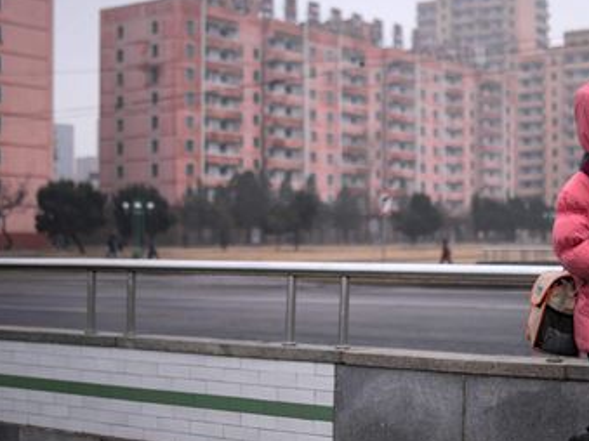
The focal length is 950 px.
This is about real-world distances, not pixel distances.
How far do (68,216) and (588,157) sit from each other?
240ft

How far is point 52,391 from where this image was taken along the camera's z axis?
759cm

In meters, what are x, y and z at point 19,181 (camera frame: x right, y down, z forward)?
(-21.39, -3.03, 76.84)

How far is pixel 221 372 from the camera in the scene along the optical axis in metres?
6.44

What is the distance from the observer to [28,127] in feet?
254

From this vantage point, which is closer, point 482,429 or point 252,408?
point 482,429

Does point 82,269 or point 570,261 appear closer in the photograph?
point 570,261

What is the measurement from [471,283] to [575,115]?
5.97 feet

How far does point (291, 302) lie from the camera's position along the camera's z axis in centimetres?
614

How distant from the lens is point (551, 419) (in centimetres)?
490

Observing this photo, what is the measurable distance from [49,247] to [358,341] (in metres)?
68.2

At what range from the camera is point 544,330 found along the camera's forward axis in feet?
14.0

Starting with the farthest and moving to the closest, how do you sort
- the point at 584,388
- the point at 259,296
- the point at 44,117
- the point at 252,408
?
the point at 44,117 > the point at 259,296 > the point at 252,408 > the point at 584,388

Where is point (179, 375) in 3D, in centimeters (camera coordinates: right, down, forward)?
(-79, 108, 669)

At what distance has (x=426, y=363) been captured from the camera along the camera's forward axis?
5.40m

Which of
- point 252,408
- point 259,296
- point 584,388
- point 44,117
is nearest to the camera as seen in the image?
point 584,388

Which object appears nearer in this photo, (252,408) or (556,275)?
(556,275)

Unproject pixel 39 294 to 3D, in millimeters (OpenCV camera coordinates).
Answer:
(-5035, 1471, 19358)

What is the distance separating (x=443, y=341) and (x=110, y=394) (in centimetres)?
551

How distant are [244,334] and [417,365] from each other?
723 centimetres

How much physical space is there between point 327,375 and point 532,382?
1394 mm

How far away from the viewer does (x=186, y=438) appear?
6.62 m

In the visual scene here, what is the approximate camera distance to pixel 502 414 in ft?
16.7
